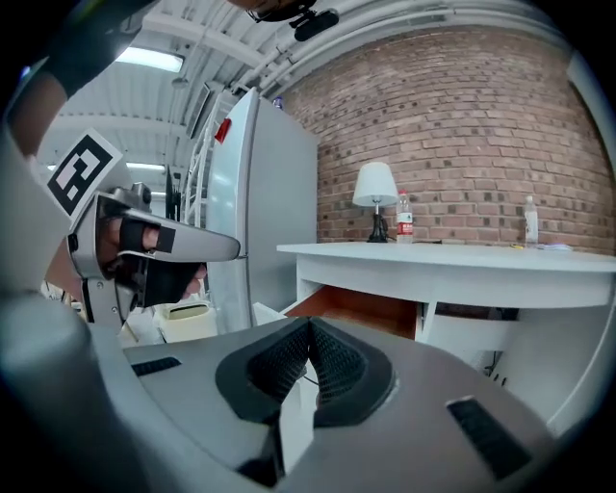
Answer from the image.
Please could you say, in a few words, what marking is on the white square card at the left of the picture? A black-and-white square marker pattern
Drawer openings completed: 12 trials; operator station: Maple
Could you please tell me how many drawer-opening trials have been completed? 12 drawer-opening trials have been completed.
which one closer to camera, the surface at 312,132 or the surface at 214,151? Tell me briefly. Should be the surface at 214,151.
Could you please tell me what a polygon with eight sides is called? An octagon
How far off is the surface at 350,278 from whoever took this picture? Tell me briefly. Around 29 centimeters.
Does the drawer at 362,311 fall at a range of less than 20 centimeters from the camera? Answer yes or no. no
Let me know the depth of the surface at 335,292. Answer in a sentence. I'd say 48 centimeters.
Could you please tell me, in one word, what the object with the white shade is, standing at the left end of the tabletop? Lamp
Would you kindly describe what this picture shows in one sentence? A fisheye view over a gripper's closed black fingers shows a white desk with an open drawer, a lamp and bottles on top, a brick wall behind it, a tall grey cabinet-like unit to its left, and a hand holding another gripper device.
